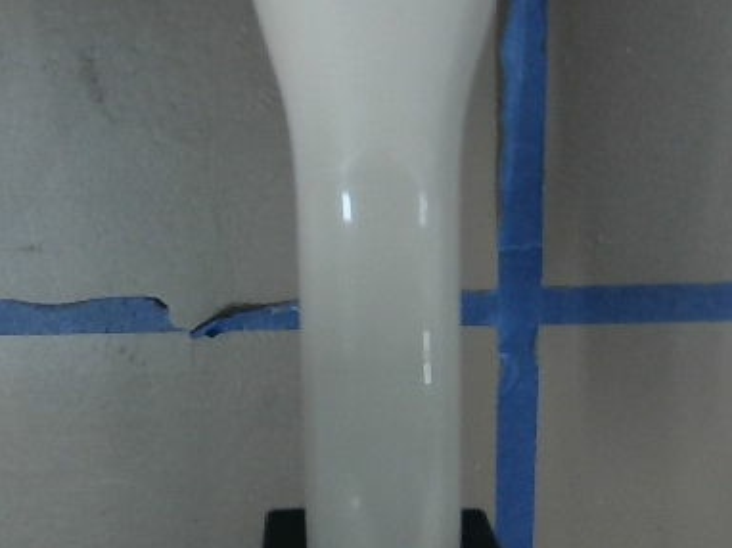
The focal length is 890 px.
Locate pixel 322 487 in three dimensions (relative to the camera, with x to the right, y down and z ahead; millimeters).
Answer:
(-6, 32, 133)

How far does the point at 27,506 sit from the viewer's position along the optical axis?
24.3 centimetres

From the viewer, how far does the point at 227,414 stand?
0.747 ft

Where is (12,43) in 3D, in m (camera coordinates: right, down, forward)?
(-0.077, -0.050, 0.188)

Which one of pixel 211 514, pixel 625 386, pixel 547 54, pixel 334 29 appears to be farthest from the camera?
pixel 211 514

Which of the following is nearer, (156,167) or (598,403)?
(156,167)

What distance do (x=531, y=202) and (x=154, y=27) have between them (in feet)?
0.297

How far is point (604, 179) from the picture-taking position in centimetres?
19.7

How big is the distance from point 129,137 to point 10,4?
0.037 m

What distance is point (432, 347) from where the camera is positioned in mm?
131

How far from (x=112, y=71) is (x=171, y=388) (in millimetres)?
81

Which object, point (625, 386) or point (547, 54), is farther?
point (625, 386)

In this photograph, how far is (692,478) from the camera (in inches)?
9.05

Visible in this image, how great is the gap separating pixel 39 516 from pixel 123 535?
2.4 cm

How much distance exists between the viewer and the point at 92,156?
19.9cm

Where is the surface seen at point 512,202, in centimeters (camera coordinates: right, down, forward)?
(3.2, -1.6, 20.0)

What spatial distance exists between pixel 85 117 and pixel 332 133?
92mm

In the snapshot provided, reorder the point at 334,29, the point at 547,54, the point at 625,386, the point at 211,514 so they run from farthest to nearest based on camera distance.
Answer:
the point at 211,514 > the point at 625,386 > the point at 547,54 > the point at 334,29

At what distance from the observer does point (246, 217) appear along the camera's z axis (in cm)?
20.4

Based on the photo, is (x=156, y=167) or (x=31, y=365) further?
(x=31, y=365)

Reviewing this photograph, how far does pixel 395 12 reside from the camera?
0.120 m

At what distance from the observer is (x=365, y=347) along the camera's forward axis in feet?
0.424
